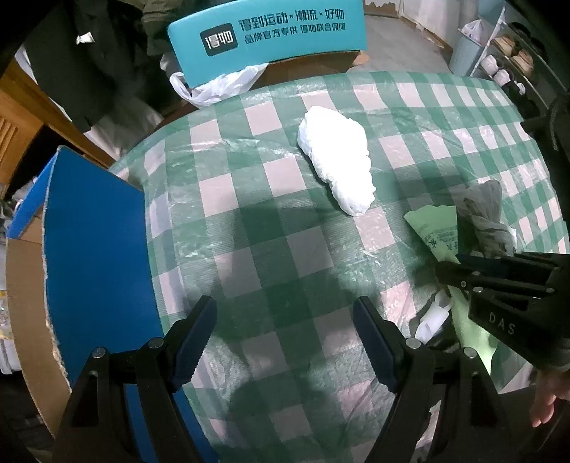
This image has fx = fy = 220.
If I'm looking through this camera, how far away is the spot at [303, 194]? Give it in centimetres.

18.3 centimetres

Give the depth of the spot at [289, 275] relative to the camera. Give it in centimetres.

16.9 centimetres

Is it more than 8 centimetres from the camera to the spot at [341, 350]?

yes

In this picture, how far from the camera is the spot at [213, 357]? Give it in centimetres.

15.0 centimetres

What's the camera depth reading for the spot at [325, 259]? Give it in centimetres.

17.2 centimetres

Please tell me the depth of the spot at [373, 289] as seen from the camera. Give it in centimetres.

16.6 centimetres

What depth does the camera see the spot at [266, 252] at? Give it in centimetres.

17.3 centimetres

